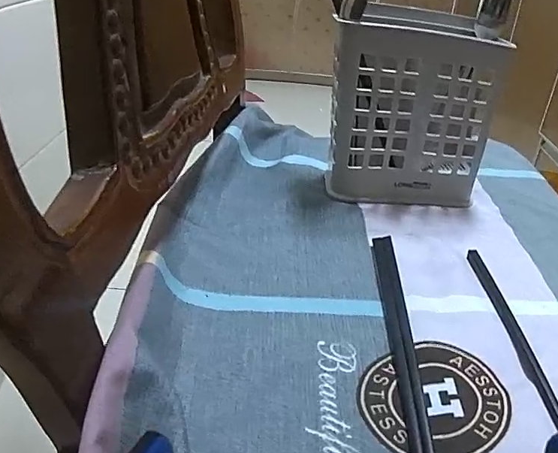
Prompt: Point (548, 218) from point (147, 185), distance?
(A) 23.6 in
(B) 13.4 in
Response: B

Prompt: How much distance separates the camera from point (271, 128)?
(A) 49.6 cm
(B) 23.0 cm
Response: A

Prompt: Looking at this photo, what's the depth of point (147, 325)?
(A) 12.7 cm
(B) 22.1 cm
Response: B

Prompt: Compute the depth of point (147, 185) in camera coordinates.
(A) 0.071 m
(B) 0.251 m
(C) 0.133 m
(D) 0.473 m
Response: B

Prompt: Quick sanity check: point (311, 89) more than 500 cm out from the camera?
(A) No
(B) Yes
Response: A

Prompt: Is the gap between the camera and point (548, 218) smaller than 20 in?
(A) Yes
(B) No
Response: A

